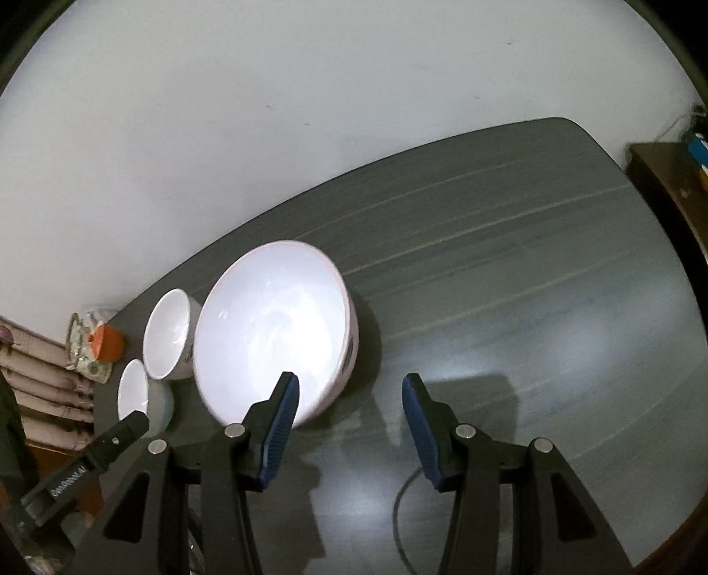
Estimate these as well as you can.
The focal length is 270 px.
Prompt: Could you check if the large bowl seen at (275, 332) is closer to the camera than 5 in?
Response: No

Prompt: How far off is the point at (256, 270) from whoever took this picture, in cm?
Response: 21.2 cm

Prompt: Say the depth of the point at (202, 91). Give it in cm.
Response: 19.7 cm

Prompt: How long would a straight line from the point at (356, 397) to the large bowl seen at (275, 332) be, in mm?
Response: 88 mm

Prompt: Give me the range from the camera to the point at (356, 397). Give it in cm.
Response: 21.1 cm

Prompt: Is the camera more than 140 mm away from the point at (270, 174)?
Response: Yes

